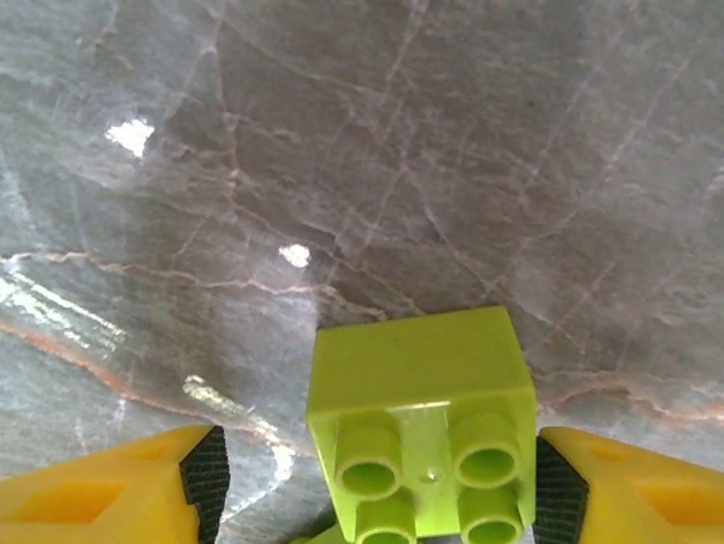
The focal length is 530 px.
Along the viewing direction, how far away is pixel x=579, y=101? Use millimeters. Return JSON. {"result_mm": 68}
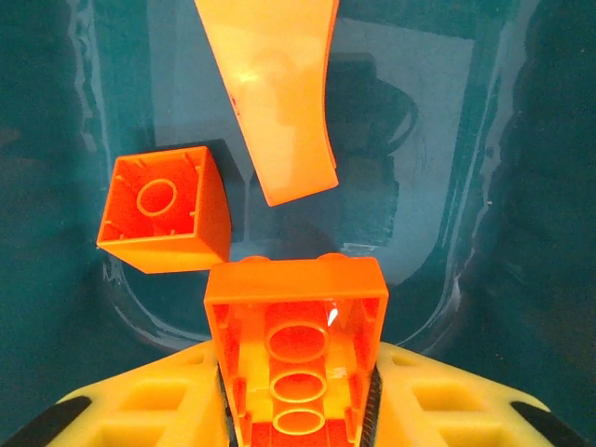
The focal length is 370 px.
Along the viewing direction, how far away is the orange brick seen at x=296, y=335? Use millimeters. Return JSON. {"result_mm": 76}
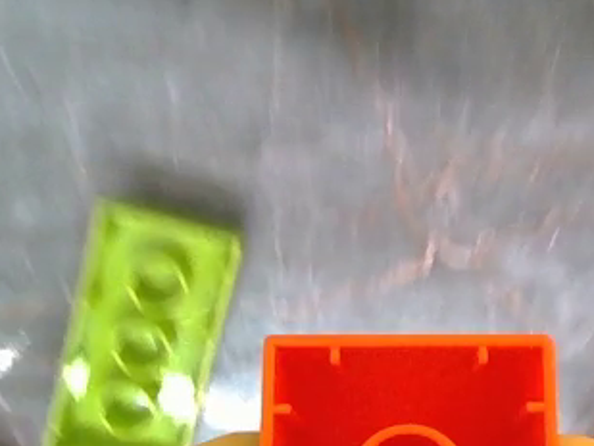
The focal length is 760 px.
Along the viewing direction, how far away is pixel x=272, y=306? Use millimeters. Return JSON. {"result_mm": 189}
